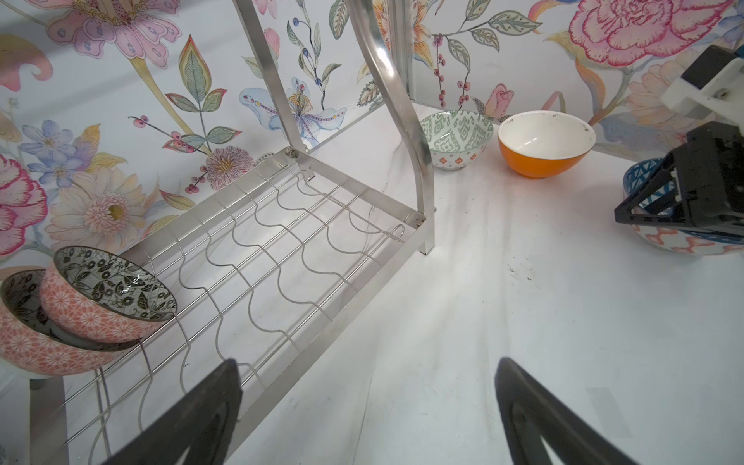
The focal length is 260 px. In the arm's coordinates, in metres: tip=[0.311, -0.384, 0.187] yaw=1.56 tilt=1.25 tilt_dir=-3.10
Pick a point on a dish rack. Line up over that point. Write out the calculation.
Dish rack: pixel (275, 260)
Going straight down, the gripper lands at: (401, 445)
Gap right in the image ≈ -0.158 m
Gap up in the image ≈ 0.192 m
Image right, in the arm's axes = (cos(yaw), sin(yaw)) = (cos(1.56), sin(1.56)) = (0.011, 1.000)
Image up, in the arm's axes = (-sin(yaw), cos(yaw)) = (-1.000, 0.011)
Move = gap right × image right + gap up × image up = -0.158 × (0.011, 1.000) + 0.192 × (-1.000, 0.011) = (-0.194, -0.156) m
Target = tip + move = (0.311, -0.384) + (-0.194, -0.156) = (0.117, -0.540) m
Distance to move = √((-0.194)² + (-0.156)²) = 0.249 m
Already lined up (within 0.02 m)? 0.249 ≥ 0.02, so no
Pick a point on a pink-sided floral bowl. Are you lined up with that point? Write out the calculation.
Pink-sided floral bowl: pixel (58, 351)
Going straight down, the gripper lands at: (401, 445)
Gap right in the image ≈ -0.278 m
Gap up in the image ≈ 0.052 m
Image right, in the arm's axes = (cos(yaw), sin(yaw)) = (cos(1.56), sin(1.56)) = (0.011, 1.000)
Image up, in the arm's axes = (-sin(yaw), cos(yaw)) = (-1.000, 0.011)
Move = gap right × image right + gap up × image up = -0.278 × (0.011, 1.000) + 0.052 × (-1.000, 0.011) = (-0.055, -0.277) m
Target = tip + move = (0.311, -0.384) + (-0.055, -0.277) = (0.256, -0.661) m
Distance to move = √((-0.055)² + (-0.277)²) = 0.282 m
Lined up (within 0.02 m)? 0.282 ≥ 0.02, so no
